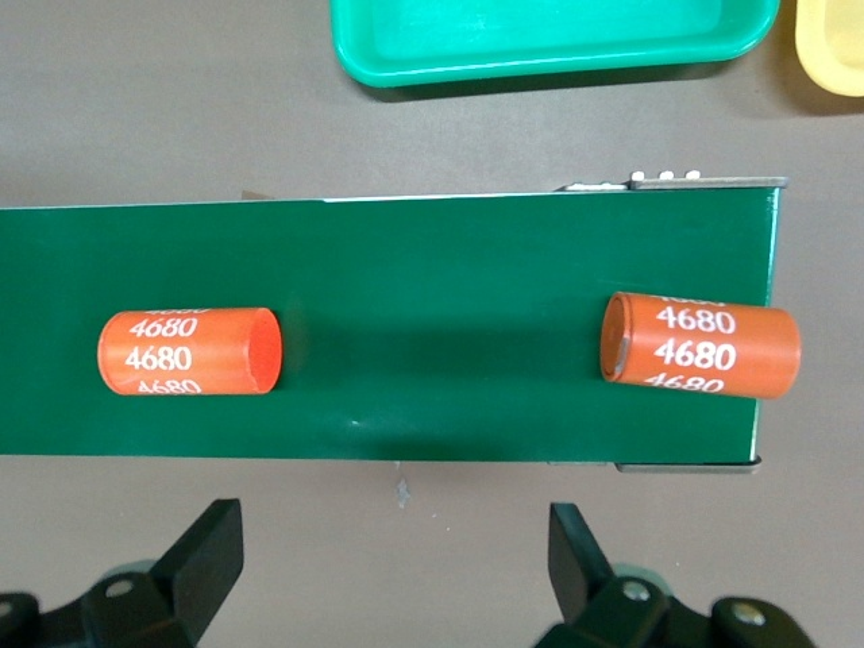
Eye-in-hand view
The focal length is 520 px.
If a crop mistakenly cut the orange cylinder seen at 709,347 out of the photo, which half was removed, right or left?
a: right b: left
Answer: a
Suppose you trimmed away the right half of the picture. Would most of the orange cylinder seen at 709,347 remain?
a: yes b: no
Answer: b
